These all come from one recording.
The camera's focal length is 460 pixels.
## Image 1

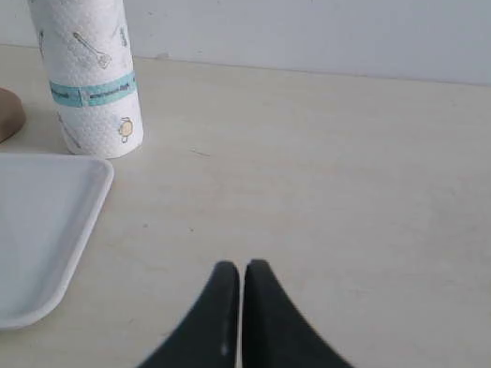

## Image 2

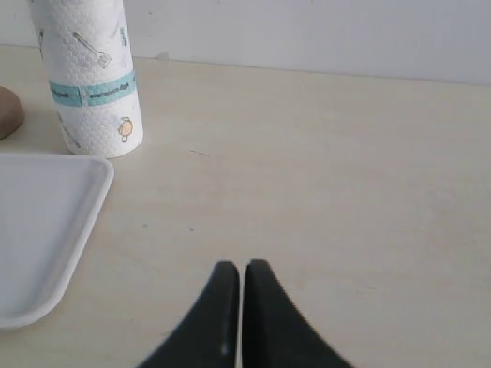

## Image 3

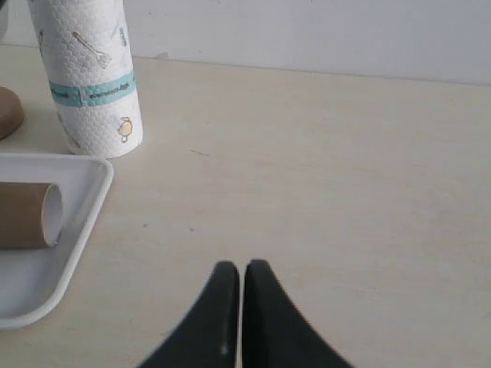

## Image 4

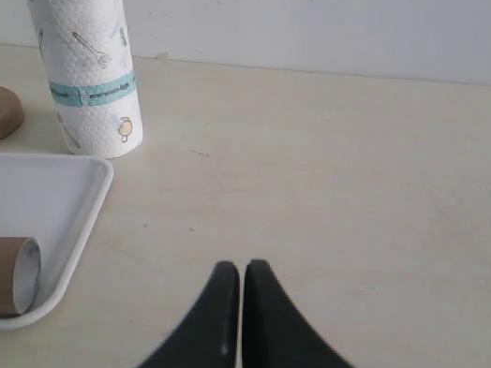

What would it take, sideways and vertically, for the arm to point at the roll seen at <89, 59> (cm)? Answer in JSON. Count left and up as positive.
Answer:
{"left_cm": 13.3, "up_cm": 2.1}
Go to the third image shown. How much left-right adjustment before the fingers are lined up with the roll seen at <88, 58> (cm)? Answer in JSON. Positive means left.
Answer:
{"left_cm": 13.4}
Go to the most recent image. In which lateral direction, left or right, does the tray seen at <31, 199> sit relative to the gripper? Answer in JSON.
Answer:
{"value": "left"}
